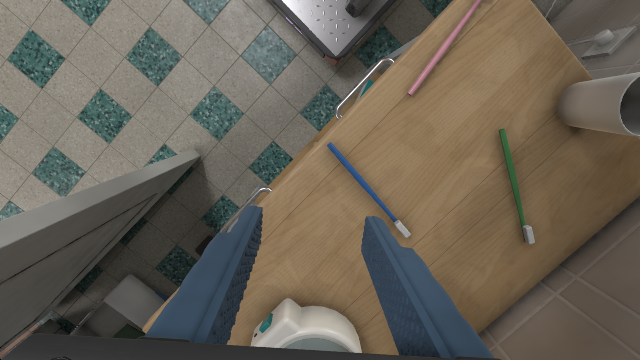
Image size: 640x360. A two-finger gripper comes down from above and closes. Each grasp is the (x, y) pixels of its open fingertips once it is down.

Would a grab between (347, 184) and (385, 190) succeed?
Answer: No

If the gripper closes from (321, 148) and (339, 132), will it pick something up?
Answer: No

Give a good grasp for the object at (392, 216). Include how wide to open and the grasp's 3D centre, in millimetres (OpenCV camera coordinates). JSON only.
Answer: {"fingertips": [[359, 196], [377, 181]], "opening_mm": 32, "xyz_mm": [69, 13, 469]}

